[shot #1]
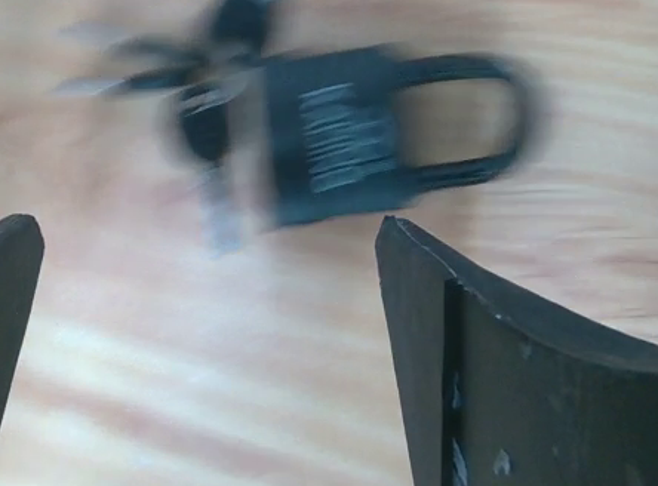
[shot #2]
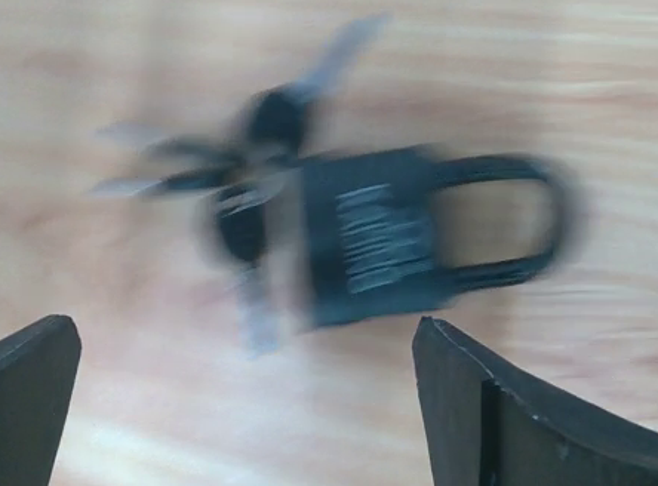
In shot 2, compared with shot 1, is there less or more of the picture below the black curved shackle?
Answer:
less
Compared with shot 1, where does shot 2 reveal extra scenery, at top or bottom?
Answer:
top
